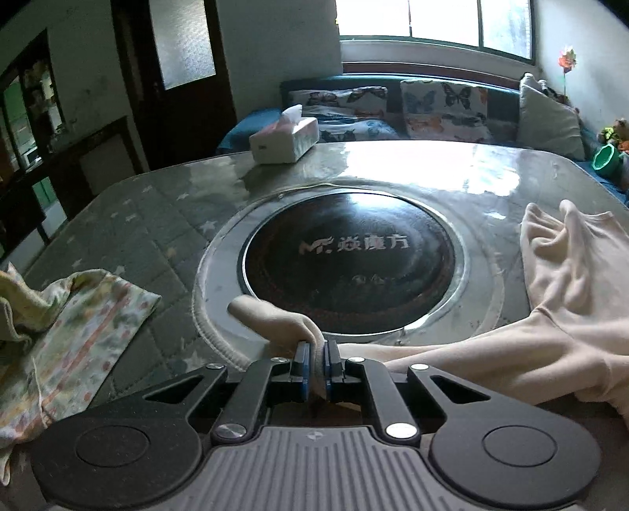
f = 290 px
Q: Find a burner and give the pixel.
A: (x=349, y=263)
Q: Would you say the tissue box lies more than 22cm from where the camera is?
A: yes
Q: the point at (x=435, y=156) vs the table at (x=165, y=219), which is further away
A: the point at (x=435, y=156)
Q: Give a pixel on a floral cloth, and its distance along the optical axis in centimetres.
A: (x=70, y=337), 21.9cm
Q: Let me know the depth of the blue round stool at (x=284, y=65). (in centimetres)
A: No blue round stool in view, so I can't say.
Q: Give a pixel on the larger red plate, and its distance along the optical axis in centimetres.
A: There isn't a larger red plate in this view.
